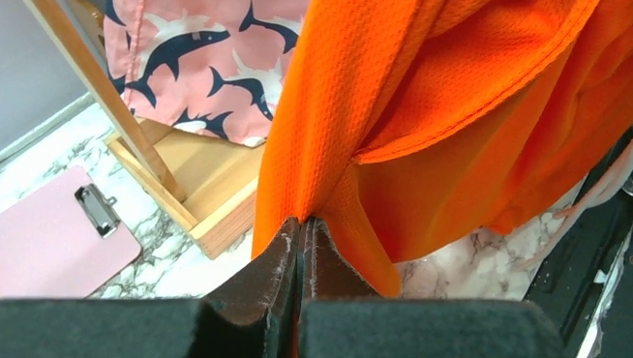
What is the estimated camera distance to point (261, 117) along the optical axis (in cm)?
58.6

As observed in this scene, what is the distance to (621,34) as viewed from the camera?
194 mm

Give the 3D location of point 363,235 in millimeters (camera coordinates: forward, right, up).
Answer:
(168, 19, -23)

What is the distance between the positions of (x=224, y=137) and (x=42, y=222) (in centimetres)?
26.8

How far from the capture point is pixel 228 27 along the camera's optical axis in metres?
0.594

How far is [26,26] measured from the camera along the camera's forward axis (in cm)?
63.1

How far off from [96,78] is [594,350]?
536mm

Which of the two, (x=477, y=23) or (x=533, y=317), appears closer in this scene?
(x=533, y=317)

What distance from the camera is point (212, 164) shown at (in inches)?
23.17

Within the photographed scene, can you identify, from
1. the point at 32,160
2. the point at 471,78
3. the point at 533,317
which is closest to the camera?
the point at 533,317

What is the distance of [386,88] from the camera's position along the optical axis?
0.121 m

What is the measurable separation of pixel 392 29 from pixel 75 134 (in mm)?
699

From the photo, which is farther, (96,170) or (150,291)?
(96,170)

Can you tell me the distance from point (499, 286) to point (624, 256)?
5.38 inches

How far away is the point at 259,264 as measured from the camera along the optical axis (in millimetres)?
99

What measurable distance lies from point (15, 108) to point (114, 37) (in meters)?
0.246

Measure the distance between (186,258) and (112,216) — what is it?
130 millimetres

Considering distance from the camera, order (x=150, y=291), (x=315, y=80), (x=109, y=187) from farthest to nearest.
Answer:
(x=109, y=187)
(x=150, y=291)
(x=315, y=80)

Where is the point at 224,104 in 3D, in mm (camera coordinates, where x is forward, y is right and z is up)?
(605, -132, 107)

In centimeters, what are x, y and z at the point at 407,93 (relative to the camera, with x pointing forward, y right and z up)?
(14.1, 3.1, 2.9)

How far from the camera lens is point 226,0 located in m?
0.576

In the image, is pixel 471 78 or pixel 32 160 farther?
pixel 32 160

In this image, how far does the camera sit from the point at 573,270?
43.4 cm
